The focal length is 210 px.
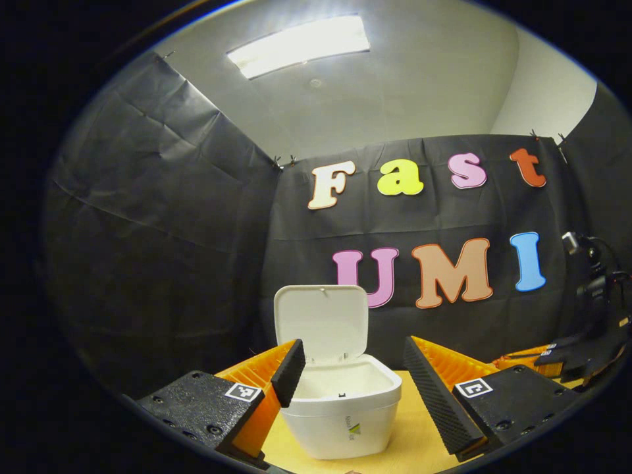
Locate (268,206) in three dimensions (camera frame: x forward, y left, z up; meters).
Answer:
(1.185, 0.282, 0.200)

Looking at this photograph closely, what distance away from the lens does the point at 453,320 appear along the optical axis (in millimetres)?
640

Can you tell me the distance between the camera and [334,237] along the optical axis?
999mm

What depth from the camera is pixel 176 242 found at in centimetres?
60.0

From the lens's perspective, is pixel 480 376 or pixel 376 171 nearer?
pixel 480 376

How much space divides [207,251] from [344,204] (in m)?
0.693

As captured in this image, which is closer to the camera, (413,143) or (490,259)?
(490,259)

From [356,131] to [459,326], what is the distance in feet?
7.625

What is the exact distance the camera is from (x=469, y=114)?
135.5 cm

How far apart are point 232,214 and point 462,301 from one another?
1.072 metres

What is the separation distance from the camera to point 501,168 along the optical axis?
640mm

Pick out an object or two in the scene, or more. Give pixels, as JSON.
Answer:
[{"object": "white desktop garbage bin", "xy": [341, 415]}, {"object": "wooden desktop", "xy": [415, 438]}]

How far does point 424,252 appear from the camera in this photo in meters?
0.777

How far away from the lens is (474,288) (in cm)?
62.5

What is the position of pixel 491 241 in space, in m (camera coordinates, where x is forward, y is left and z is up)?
(0.619, -0.697, -0.019)

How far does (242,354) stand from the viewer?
2.590ft

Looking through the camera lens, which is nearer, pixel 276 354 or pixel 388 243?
pixel 276 354

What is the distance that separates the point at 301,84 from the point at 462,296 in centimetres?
232.4
